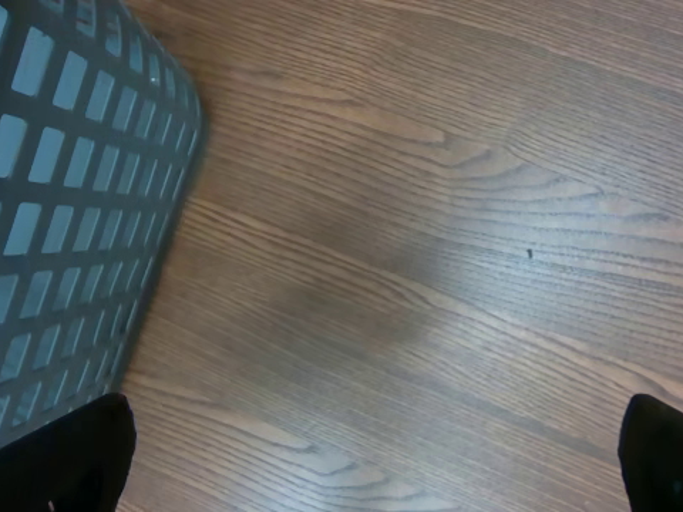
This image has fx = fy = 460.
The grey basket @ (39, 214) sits 0.219 m from the gripper's fingertips.
